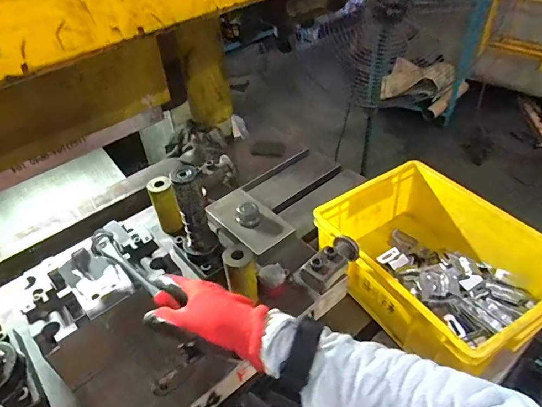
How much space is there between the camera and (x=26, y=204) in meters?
1.118

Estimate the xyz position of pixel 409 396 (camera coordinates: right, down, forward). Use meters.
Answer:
(0.110, 0.154, 0.324)

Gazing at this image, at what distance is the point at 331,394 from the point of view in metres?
0.347

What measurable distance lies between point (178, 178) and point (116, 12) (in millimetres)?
411

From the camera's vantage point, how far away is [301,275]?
0.592 m

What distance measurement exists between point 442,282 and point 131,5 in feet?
2.137

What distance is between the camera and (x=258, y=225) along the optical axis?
26.18 inches

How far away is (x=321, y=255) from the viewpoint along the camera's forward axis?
581 millimetres

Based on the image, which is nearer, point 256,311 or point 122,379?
point 256,311

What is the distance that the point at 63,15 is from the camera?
0.360 ft

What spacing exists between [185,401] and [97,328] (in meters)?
0.140

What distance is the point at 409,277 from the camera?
702 mm

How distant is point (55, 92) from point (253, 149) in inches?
32.88

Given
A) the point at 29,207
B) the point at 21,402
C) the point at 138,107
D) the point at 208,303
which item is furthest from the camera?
the point at 29,207

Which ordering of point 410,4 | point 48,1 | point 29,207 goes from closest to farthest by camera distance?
1. point 48,1
2. point 29,207
3. point 410,4

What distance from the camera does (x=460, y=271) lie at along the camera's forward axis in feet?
2.226

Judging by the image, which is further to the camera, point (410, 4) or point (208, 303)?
point (410, 4)

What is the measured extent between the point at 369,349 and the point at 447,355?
0.242m

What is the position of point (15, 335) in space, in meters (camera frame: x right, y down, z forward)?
(-0.350, 0.181, 0.536)

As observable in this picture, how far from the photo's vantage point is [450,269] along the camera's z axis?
0.692 m

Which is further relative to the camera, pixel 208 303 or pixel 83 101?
pixel 208 303

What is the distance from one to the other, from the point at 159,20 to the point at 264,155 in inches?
38.50

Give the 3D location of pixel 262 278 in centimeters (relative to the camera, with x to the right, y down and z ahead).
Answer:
(-1.3, 10.7, 56.6)
